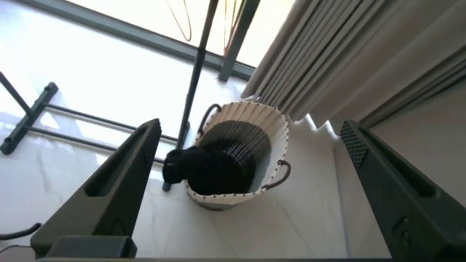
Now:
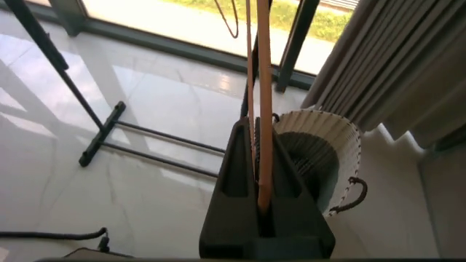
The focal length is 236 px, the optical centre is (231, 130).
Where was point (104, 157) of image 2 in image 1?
[31, 143]
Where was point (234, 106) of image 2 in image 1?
[175, 92]
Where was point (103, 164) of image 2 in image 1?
[30, 150]
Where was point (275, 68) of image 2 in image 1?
[219, 58]
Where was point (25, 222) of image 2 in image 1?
out of view
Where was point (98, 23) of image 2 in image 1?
out of view
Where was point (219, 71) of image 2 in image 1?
[163, 56]
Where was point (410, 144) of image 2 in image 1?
[329, 132]
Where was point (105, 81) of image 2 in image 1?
[29, 57]
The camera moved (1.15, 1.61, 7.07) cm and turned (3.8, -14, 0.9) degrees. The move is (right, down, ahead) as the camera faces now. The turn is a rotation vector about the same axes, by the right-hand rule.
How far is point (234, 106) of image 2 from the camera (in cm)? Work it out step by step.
Match in image 1: (175, 92)
Lens distortion: small
Corrected for the turn = (175, 92) rotated by (-3.8, 14, -0.9) degrees = (233, 109)
Parallax in y = 109 − 106 = 3 px, too small to triangulate
Depth by eye ≈ 140.7 cm
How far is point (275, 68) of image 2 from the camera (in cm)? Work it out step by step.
Match in image 1: (219, 58)
Lens distortion: small
Corrected for the turn = (219, 58) rotated by (-3.8, 14, -0.9) degrees = (276, 74)
Parallax in y = 74 − 68 = 6 px, too small to triangulate
Depth by eye ≈ 150.0 cm
